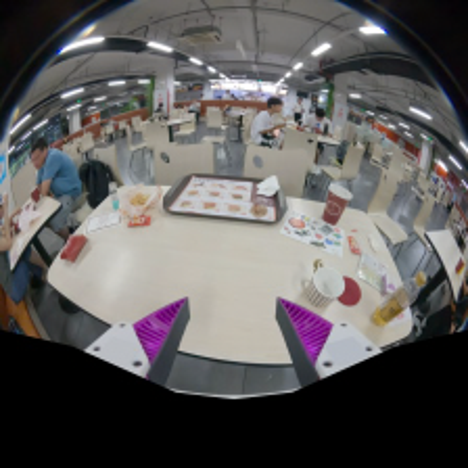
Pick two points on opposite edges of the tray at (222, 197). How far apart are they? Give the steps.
Actual size ≈ 42.0 cm
Edges: (168, 191), (285, 203)
Size in the image = sqrt((285 - 168)^2 + (203 - 191)^2) = 118 px
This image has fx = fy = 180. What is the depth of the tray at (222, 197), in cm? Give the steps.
Distance from the camera = focal length * actual size / size in the image = 180 * 42.0 / 118 = 64.1 cm
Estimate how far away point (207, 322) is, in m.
0.32
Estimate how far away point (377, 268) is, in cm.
42.9
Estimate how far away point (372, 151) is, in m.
3.37
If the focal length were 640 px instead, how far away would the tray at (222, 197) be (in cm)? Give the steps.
Distance from the camera = focal length * actual size / size in the image = 640 * 42.0 / 118 = 227.8 cm
